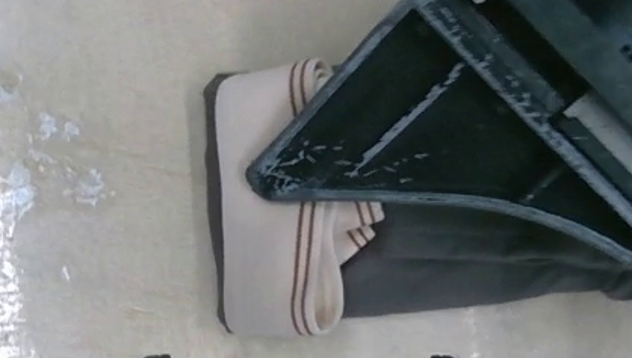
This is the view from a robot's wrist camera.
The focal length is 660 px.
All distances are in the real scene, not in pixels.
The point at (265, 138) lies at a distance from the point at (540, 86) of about 87 millimeters.
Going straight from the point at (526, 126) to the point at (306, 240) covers 78 millimeters.
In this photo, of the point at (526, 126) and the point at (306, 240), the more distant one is the point at (306, 240).
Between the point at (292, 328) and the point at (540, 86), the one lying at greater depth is the point at (292, 328).
